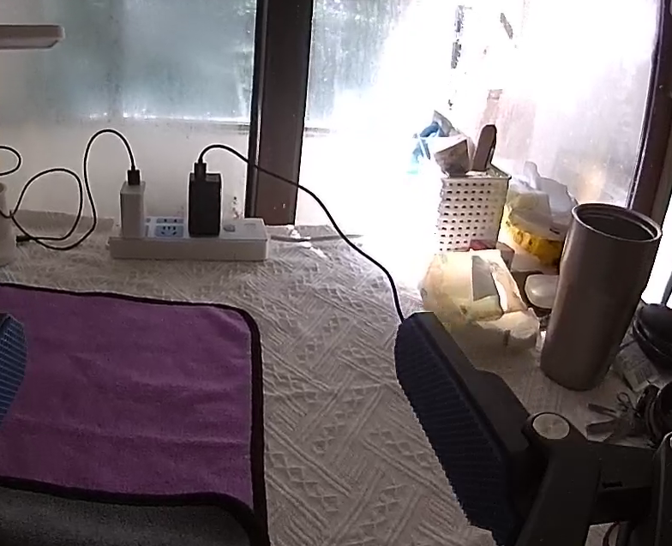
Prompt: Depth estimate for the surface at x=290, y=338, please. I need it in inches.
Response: The camera is 19.7 inches from the surface at x=290, y=338.

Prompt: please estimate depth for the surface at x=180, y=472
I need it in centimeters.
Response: The surface at x=180, y=472 sits about 32.9 centimeters away.

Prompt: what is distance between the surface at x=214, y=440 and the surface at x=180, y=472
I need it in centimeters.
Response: Estimated: 4.0 centimeters.

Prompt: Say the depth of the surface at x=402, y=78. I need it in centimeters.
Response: It's roughly 78.2 centimeters from the lens.

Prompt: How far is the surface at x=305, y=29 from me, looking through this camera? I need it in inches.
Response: 27.1 inches, roughly.

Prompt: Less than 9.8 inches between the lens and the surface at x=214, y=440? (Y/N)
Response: N.

